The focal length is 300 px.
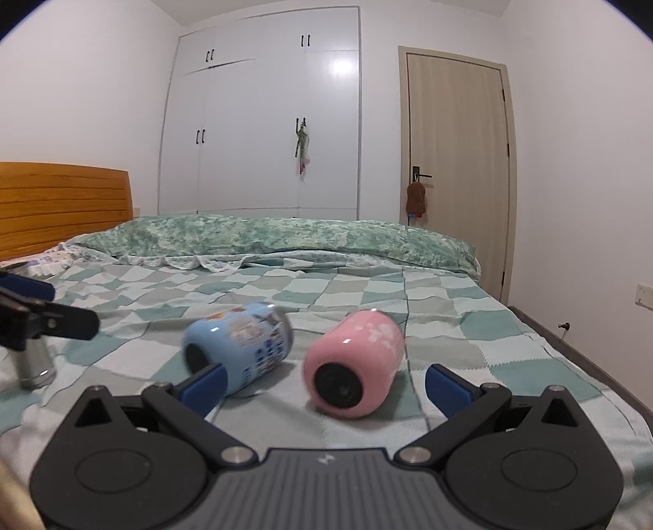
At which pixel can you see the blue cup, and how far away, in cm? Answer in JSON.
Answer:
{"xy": [241, 347], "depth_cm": 27.9}

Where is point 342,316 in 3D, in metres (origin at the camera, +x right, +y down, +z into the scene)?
(0.022, 0.037, 0.507)

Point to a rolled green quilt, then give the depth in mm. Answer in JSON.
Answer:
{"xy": [265, 236], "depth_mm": 1059}

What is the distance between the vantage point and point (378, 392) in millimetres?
246

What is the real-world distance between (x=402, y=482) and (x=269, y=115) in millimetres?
2504

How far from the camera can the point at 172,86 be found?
204.7 centimetres

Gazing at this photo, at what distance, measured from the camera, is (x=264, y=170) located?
215.6 cm

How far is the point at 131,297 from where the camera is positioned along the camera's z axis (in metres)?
0.606

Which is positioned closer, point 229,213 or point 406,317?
point 406,317

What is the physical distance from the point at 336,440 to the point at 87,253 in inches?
55.00

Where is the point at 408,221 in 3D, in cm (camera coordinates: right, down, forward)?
(58.0, -53.4, 212.7)

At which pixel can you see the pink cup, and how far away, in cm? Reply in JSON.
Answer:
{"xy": [355, 363], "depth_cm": 24.6}

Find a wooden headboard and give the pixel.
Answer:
(61, 204)

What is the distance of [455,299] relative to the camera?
23.98 inches

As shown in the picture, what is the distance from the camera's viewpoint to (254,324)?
0.308 metres

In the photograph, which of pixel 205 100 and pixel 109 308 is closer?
pixel 109 308

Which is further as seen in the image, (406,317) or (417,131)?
(417,131)

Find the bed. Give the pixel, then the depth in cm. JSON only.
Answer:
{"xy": [469, 326], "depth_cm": 47.4}

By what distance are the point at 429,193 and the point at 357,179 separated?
0.541m

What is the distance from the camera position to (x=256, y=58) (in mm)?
1922

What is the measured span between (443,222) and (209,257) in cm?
171.5

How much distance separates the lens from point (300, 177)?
7.020ft
